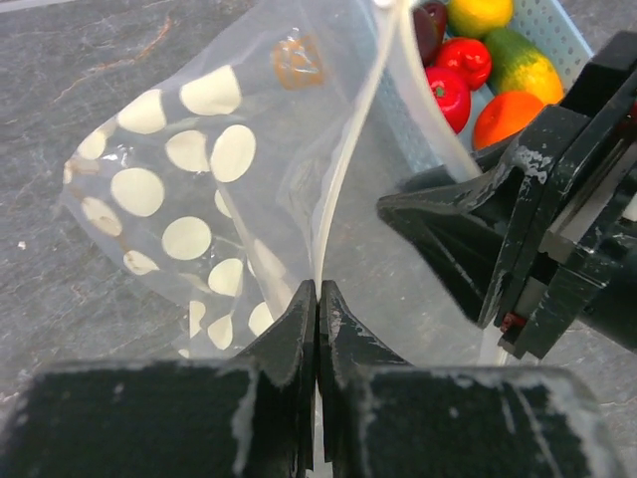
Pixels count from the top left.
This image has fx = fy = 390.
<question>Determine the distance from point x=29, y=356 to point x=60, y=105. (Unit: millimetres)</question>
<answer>285</answer>
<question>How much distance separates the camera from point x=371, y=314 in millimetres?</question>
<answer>391</answer>
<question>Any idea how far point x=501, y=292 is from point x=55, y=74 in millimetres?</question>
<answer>554</answer>
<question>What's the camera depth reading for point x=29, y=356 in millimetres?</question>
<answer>368</answer>
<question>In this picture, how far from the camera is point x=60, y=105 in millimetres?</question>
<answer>454</answer>
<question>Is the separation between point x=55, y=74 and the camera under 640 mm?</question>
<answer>yes</answer>
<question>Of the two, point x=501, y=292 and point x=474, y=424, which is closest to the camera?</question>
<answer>point x=474, y=424</answer>
